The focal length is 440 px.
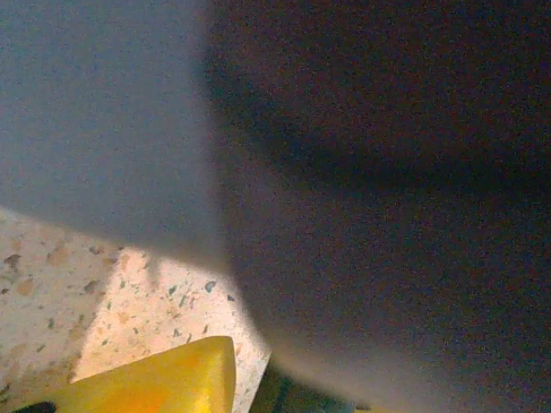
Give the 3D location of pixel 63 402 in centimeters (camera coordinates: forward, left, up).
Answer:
(6.6, 3.1, -2.9)

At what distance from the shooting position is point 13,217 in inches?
2.66

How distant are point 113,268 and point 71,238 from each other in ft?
0.04

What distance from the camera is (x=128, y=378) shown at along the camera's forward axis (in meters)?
0.07

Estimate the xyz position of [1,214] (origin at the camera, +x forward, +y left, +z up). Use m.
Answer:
(0.066, 0.040, -0.001)

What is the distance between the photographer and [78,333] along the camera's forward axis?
0.08m

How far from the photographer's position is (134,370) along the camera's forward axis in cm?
7.5

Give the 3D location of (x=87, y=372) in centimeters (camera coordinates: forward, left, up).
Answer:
(8.6, 3.6, -3.2)

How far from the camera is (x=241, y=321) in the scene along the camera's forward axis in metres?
0.14

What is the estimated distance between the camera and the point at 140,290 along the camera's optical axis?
0.10 m

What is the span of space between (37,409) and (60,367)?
17 mm

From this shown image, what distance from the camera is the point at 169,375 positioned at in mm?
74

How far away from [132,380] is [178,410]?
0.01 metres

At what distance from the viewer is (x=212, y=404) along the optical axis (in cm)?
7.3

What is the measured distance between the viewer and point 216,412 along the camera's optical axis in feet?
0.25

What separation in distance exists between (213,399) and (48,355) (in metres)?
0.03
